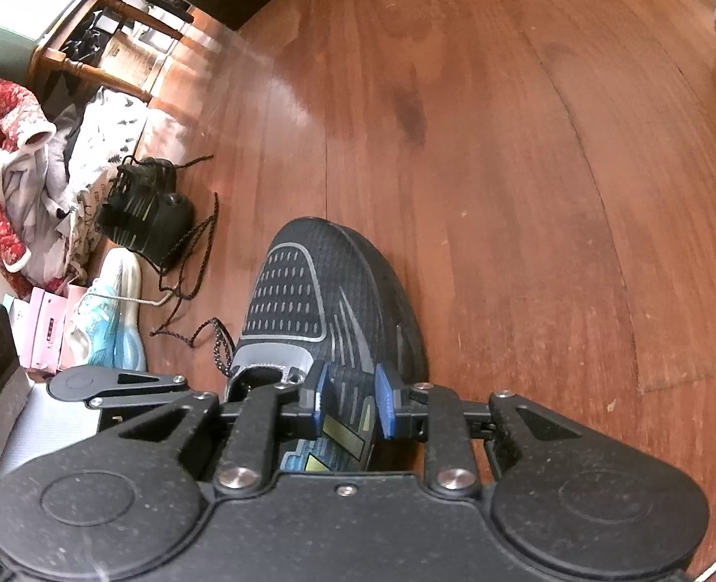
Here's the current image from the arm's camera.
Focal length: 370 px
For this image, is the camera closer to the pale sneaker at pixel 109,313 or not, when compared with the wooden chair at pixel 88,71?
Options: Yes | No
Yes
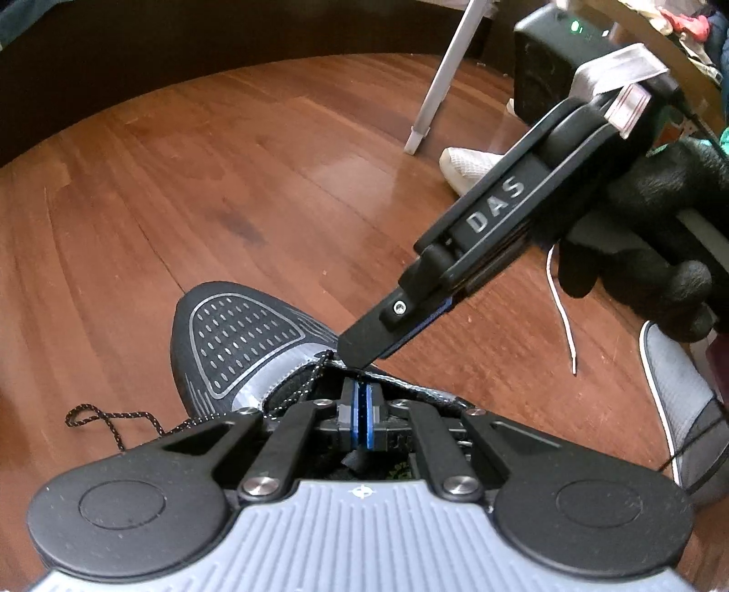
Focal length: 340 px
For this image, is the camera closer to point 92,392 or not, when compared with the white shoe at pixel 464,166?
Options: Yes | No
Yes
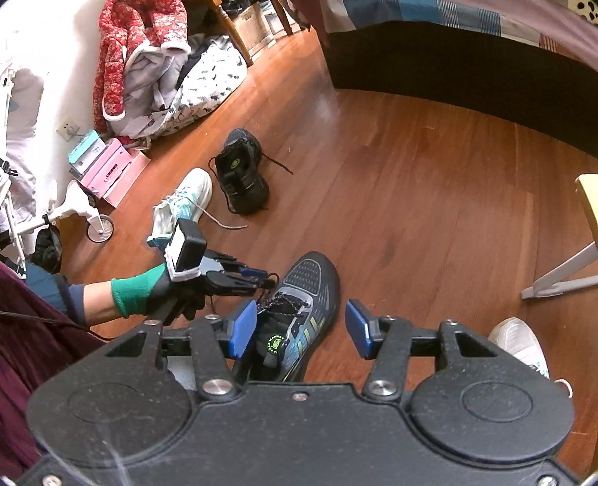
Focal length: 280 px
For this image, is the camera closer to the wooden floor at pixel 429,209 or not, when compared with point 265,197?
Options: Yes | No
Yes
